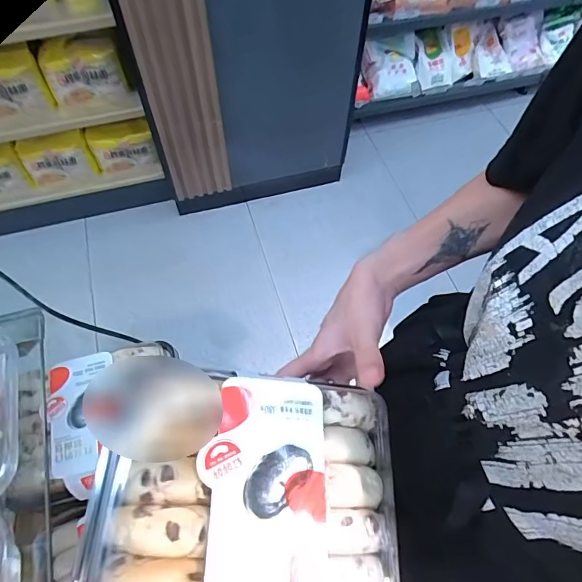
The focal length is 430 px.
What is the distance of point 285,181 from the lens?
1591 millimetres

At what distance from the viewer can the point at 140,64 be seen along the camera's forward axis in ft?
3.568

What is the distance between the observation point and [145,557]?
0.813 feet

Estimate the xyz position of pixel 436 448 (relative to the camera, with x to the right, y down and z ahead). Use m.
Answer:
(0.119, 0.130, 0.358)

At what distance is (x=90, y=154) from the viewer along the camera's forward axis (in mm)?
1327

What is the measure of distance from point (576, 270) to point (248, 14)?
80.1 cm

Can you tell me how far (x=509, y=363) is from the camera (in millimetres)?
269

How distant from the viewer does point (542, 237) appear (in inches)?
9.31

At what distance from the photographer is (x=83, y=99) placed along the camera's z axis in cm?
115.0

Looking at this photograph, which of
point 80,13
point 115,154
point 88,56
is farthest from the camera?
point 115,154

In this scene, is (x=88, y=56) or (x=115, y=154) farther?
(x=115, y=154)

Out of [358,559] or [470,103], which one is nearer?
[358,559]

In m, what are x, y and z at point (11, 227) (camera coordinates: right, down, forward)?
(-0.889, -0.201, 1.383)

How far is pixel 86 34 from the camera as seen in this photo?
1.036 m

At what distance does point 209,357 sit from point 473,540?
966 mm

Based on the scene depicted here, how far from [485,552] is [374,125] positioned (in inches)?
64.18

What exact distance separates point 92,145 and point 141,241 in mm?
340

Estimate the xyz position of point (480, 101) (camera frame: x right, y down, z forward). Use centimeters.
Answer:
(77.6, -77.6, 178.7)

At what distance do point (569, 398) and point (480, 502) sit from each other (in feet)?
0.469

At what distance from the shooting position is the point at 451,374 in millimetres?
371

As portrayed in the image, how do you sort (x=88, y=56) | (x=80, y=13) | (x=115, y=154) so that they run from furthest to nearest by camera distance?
(x=115, y=154) > (x=88, y=56) > (x=80, y=13)

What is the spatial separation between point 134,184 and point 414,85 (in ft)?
3.688

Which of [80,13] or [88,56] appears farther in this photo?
[88,56]
